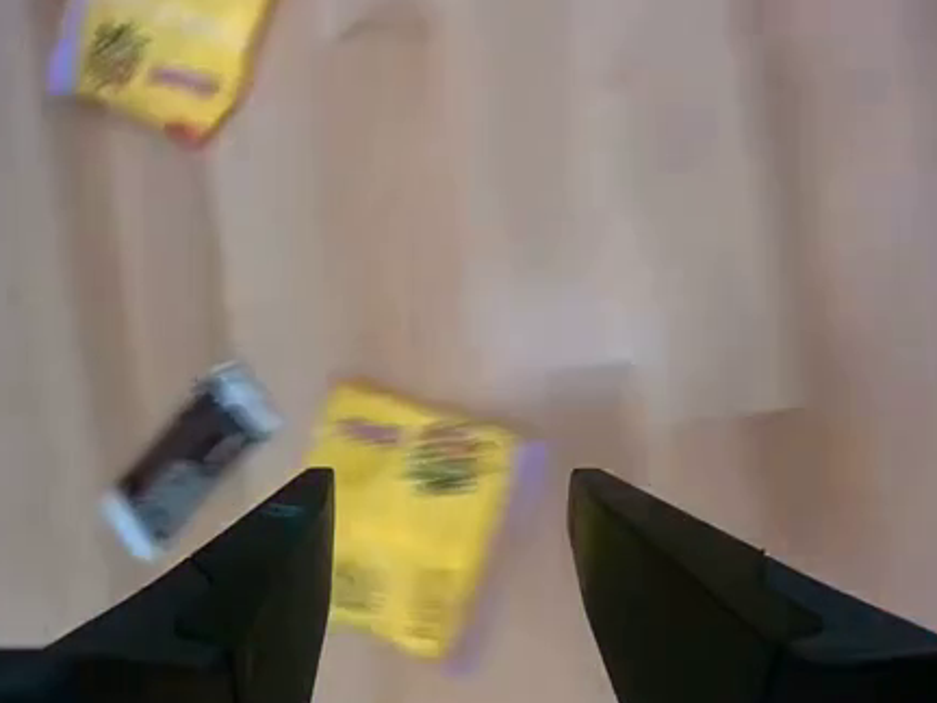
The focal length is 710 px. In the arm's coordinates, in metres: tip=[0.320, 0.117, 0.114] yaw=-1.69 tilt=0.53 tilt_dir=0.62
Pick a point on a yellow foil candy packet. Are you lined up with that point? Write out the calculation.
Yellow foil candy packet: pixel (421, 463)
Going straight down, the gripper lands at: (576, 456)
Offset right in the image ≈ -0.048 m
Offset up in the image ≈ -0.004 m
Image right, in the arm's axes = (cos(yaw), sin(yaw)) = (cos(-1.69), sin(-1.69)) = (-0.119, -0.993)
Image up, in the arm's axes = (-sin(yaw), cos(yaw)) = (0.993, -0.119)
Move = offset right × image right + offset up × image up = -0.048 × (-0.119, -0.993) + (-0.004) × (0.993, -0.119) = (0.002, 0.048) m
New position = tip + move = (0.320, 0.117) + (0.002, 0.048) = (0.322, 0.165) m
Distance to move = √(0.002² + 0.048²) = 0.048 m
Lined up (within 0.02 m)? 0.048 ≥ 0.02, so no
